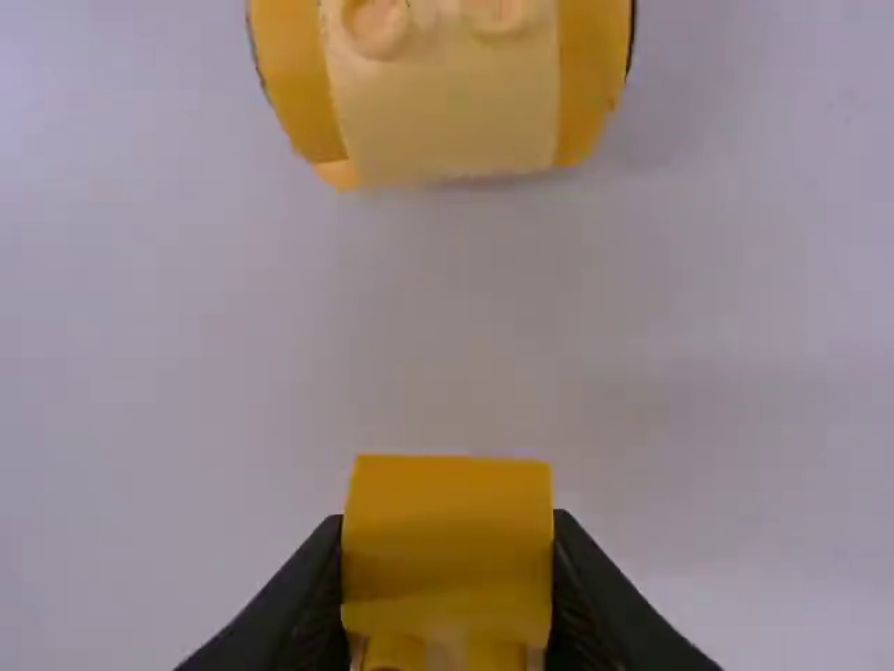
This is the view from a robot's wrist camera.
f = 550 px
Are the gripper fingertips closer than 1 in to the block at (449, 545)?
yep

